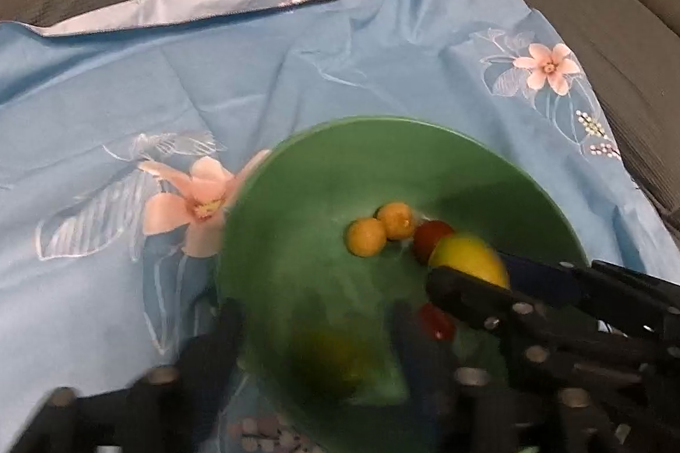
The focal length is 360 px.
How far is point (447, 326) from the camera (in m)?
0.205
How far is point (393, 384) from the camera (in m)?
0.189
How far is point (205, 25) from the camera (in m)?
0.410
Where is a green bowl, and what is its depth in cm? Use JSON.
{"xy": [285, 264], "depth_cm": 21.6}
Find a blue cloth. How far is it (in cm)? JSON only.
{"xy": [46, 169], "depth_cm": 23.7}
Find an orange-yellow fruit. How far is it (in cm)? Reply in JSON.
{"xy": [366, 237], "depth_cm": 23.4}
